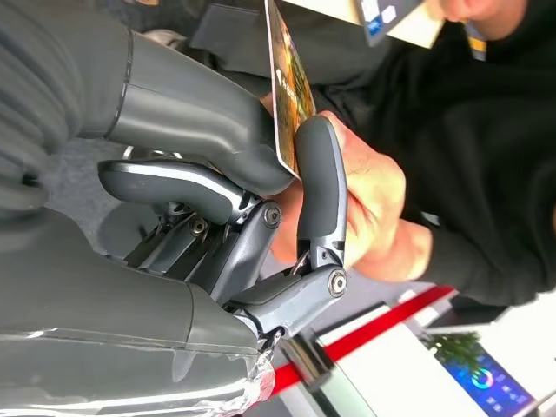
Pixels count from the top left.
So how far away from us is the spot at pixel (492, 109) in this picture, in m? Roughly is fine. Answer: 0.55 m, roughly.
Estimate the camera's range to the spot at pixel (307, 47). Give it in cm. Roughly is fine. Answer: 60 cm.
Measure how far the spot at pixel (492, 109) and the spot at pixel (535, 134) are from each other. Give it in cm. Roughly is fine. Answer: Roughly 7 cm.
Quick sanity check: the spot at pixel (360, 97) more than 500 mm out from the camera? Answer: Yes
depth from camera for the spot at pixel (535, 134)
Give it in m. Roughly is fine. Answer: The camera is 0.51 m from the spot at pixel (535, 134).
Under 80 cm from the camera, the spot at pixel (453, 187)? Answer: Yes
